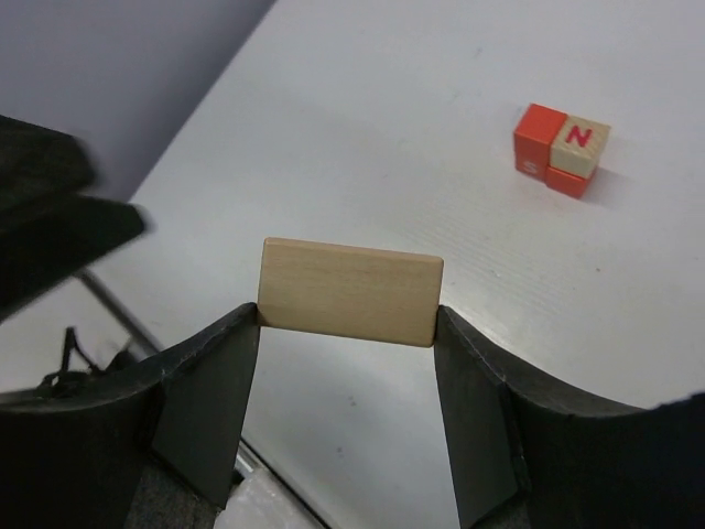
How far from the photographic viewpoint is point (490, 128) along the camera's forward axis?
40.2 cm

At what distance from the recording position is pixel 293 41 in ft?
1.747

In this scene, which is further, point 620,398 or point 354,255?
point 620,398

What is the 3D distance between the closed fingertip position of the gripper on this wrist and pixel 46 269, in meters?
0.125

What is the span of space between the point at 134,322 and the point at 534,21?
52.4 cm

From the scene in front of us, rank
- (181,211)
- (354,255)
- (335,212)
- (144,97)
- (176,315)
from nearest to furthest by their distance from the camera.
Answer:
(354,255)
(335,212)
(176,315)
(181,211)
(144,97)

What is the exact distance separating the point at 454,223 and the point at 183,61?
0.440 meters

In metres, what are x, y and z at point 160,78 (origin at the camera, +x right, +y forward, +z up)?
(-0.265, 0.562, 0.240)

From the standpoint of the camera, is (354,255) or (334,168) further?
(334,168)

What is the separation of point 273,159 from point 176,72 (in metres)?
0.224

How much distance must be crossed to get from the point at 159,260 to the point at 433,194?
31.9 cm

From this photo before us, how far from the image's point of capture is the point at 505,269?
1.168 feet

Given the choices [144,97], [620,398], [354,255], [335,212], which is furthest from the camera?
[144,97]

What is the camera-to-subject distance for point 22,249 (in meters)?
0.169

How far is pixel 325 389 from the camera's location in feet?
1.235

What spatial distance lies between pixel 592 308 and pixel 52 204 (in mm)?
340

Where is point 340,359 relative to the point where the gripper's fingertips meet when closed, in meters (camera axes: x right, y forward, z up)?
(-0.013, 0.231, -0.067)

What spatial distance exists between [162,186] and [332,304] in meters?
0.470

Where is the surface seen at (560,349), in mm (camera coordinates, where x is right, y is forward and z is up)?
(149, 323, -66)

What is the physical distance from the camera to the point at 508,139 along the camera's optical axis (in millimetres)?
392

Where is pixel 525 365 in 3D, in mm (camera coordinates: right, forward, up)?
(36, 94, -23)

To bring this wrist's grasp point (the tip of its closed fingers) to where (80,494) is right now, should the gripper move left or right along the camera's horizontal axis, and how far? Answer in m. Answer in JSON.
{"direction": "left", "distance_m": 0.033}

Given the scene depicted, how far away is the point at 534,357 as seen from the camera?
0.328 m

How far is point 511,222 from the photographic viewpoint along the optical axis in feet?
1.204

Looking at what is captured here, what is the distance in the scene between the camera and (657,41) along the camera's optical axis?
0.373m

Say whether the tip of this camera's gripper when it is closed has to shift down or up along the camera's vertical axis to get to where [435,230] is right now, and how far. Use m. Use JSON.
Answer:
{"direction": "up", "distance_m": 0.046}

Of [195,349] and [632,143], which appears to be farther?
[632,143]
